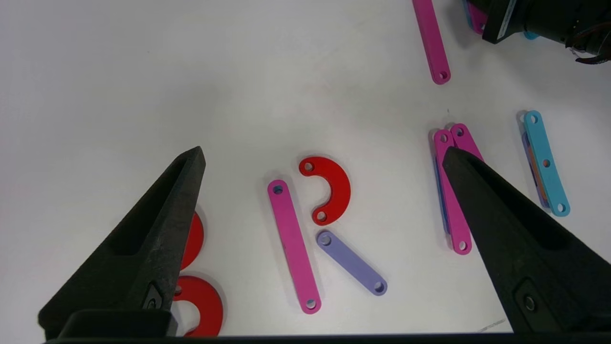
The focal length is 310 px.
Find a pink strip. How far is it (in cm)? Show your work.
Pixel: (296, 253)
Endpoints: (275, 180), (313, 313)
Size in pixels = sqrt((313 - 275)^2 + (313 - 180)^2) = 138 px
Actual size: about 13.2 cm
Distance = focal length * actual size / size in pixels = 310 * 13.2 / 138 = 29.7 cm
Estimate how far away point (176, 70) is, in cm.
30.4
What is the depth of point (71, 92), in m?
0.291
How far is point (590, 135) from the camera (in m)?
0.353
